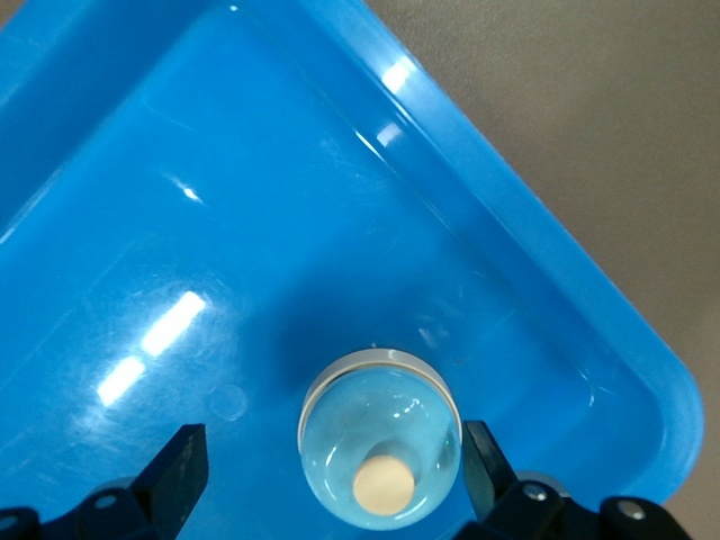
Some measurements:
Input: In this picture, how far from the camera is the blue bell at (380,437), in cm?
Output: That's 14.5 cm.
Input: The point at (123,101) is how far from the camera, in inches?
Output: Looks like 6.2 in.
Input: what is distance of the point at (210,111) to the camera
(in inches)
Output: The point at (210,111) sits about 6.3 in away.
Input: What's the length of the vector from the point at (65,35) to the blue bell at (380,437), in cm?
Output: Close to 15.8 cm.
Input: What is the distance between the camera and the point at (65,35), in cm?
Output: It's roughly 12.8 cm from the lens.
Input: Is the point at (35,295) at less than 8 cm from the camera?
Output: No
